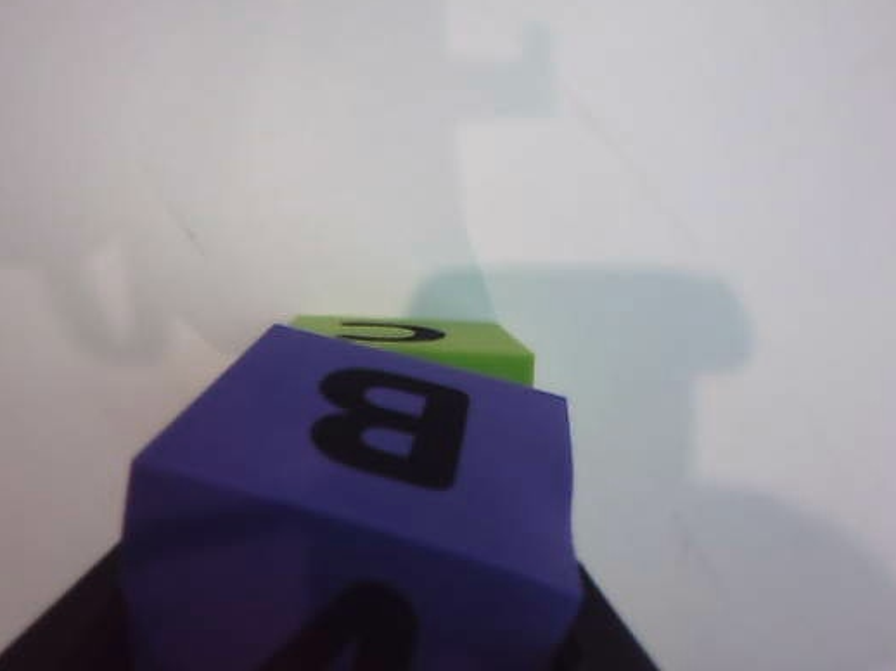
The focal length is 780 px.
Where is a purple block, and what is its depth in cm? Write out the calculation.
Location: (355, 505)
Edges: (128, 498), (569, 498)
Size in pixels = 569 − 128 = 441 px
Actual size ≈ 5.0 cm
Distance from the camera = focal length × actual size / size in pixels = 780 × 5.0 / 441 = 8.8 cm
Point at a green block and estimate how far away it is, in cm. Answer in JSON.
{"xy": [474, 346], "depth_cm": 15.6}
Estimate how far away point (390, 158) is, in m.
0.197
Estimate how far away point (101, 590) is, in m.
0.083
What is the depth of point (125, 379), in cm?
19.6
